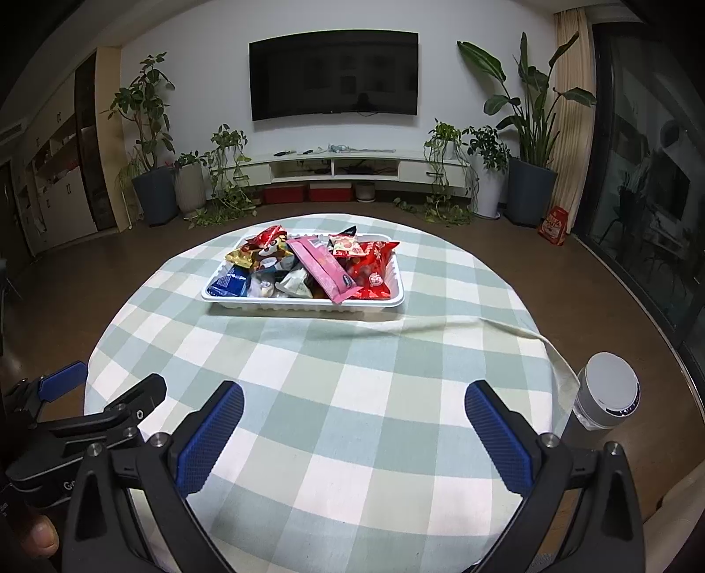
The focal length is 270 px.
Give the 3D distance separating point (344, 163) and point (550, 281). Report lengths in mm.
1701 mm.

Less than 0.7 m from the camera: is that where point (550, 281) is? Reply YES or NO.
NO.

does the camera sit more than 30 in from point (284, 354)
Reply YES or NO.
NO.

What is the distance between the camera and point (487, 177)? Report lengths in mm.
1710 mm.

